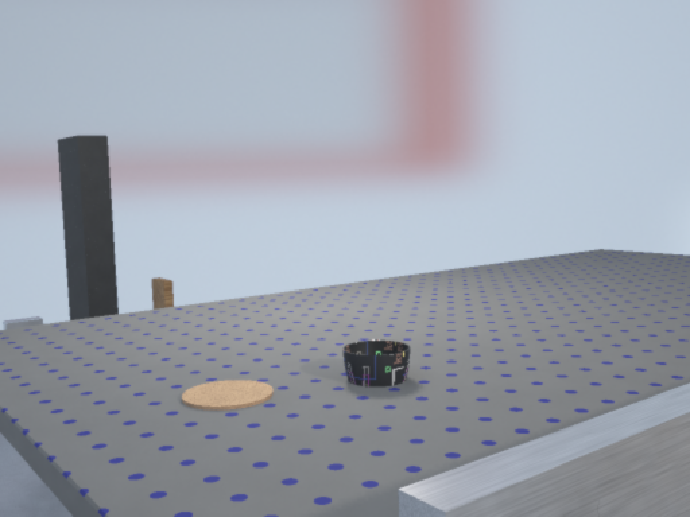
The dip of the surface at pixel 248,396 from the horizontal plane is 2 deg.
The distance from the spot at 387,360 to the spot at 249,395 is 14.8 cm.
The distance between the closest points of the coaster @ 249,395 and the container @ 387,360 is 8.4 cm.
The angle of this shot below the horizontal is 6 deg.
